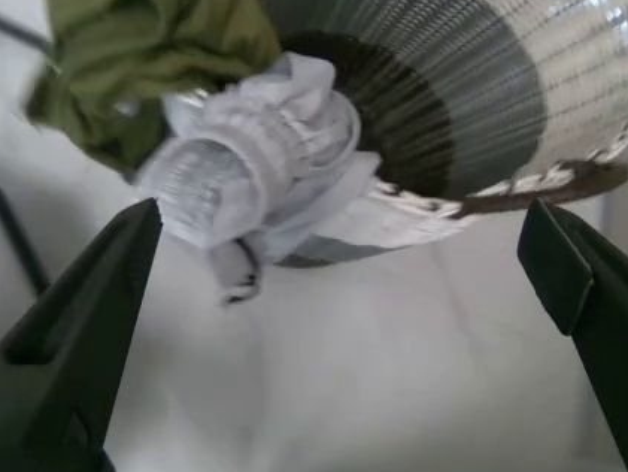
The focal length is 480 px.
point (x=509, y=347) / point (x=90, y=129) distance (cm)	79.1
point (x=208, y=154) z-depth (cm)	28.2
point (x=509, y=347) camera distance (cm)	87.6
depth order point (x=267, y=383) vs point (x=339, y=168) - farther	point (x=267, y=383)
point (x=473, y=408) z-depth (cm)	83.5
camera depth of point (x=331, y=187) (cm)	32.3
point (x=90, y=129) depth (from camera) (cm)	34.7
